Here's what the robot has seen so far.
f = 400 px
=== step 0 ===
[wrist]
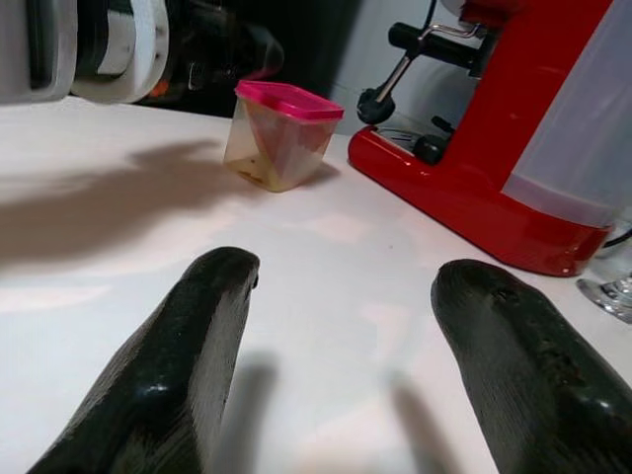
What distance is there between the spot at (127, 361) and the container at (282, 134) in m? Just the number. 0.247
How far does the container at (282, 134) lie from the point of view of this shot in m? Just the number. 0.290
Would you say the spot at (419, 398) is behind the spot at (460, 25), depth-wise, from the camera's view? no
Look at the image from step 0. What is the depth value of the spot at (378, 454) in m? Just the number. 0.141
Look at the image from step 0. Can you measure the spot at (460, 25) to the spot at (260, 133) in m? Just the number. 0.253
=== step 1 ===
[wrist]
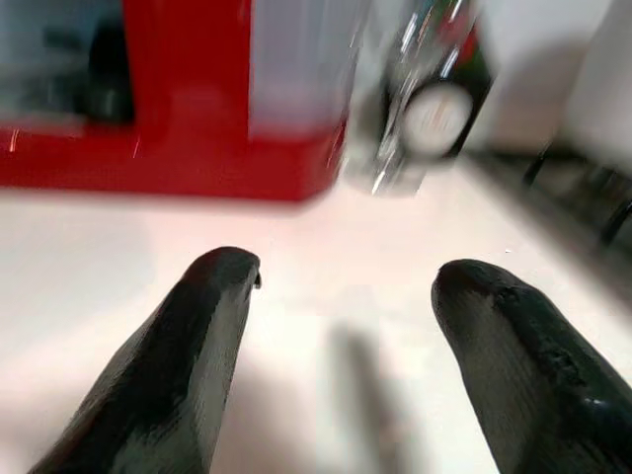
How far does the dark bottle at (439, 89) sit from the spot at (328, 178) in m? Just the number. 0.127
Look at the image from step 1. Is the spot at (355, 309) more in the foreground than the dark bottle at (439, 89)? yes
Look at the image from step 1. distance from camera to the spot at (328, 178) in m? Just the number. 0.315
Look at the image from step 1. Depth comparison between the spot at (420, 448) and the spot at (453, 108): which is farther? spot at (453, 108)
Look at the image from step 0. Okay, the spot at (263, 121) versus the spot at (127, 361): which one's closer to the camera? spot at (127, 361)
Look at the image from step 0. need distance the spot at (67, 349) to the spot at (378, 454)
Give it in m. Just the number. 0.116
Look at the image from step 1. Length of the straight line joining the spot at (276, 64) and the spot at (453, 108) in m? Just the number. 0.192
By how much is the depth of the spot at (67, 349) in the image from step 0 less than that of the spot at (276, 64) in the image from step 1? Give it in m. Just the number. 0.087
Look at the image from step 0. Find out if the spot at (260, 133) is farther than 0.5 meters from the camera no
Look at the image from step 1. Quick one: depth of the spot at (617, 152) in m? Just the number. 0.290
